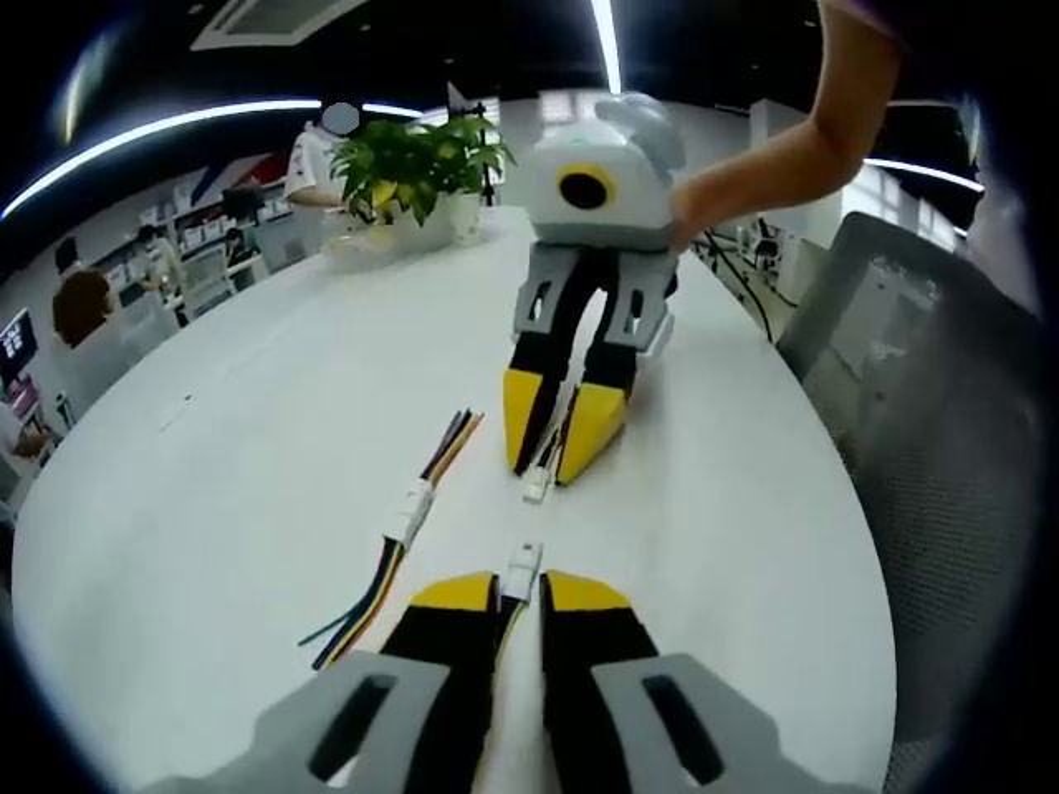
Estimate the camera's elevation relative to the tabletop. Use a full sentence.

The lens's height over the tabletop is 0.129 m.

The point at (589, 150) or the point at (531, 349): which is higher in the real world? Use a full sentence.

The one that's higher is the point at (589, 150).

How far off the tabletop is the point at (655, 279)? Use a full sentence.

Relative to the tabletop, the height of the point at (655, 279) is 0.081 m.

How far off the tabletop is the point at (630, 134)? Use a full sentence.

Measured up from the tabletop, the point at (630, 134) is at 0.157 m.

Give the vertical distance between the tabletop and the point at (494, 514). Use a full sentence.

Relative to the tabletop, the height of the point at (494, 514) is 0.000 m.

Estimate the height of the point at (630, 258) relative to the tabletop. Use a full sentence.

Measured up from the tabletop, the point at (630, 258) is at 0.088 m.

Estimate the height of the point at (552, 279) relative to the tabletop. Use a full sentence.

Relative to the tabletop, the height of the point at (552, 279) is 0.075 m.

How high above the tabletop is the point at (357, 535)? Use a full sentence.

Measured up from the tabletop, the point at (357, 535) is at 0.000 m.

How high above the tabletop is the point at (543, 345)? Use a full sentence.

The point at (543, 345) is 0.049 m above the tabletop.

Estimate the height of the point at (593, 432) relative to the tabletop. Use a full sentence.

Measured up from the tabletop, the point at (593, 432) is at 0.026 m.

